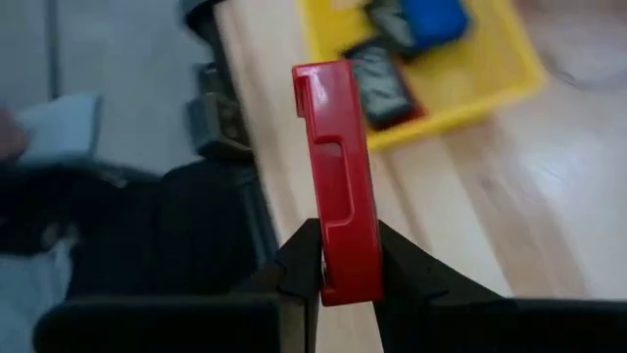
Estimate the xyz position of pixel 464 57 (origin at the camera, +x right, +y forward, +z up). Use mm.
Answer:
(110, 229, 88)

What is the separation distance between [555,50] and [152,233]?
14.12 inches

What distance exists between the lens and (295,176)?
0.263 metres

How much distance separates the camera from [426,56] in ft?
0.787

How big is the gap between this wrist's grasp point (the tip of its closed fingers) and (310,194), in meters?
0.147

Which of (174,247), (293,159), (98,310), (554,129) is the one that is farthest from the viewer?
(174,247)

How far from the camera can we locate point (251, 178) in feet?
0.902

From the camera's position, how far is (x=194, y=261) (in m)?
0.285

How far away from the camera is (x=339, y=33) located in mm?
268

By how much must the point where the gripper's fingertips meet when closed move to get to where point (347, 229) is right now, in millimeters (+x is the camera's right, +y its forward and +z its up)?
(-2, -30, 6)

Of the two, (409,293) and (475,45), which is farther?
(475,45)

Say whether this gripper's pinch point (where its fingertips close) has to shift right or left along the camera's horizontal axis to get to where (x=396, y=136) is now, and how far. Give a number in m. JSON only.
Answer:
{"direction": "right", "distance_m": 0.039}

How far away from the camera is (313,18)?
0.255 metres

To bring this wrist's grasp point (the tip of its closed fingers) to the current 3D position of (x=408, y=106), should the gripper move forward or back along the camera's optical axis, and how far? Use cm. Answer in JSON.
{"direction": "forward", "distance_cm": 9.8}

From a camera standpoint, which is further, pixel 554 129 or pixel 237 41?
pixel 237 41

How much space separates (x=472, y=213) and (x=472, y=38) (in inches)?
4.73

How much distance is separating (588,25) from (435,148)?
0.124 m

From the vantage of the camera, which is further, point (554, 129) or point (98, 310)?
point (554, 129)

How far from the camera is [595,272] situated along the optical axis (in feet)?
0.604

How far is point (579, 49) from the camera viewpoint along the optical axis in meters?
0.207

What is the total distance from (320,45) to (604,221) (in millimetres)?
217

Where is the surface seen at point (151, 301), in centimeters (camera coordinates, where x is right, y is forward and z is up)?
(-1.8, 3.6, -1.4)

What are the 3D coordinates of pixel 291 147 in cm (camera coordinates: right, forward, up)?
(-1.9, 26.8, 2.6)

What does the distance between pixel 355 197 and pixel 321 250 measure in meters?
0.017

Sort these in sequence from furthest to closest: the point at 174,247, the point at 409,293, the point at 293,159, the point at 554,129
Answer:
the point at 174,247 > the point at 293,159 > the point at 554,129 > the point at 409,293

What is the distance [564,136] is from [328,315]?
0.199 m

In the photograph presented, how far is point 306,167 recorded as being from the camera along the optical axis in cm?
26.0
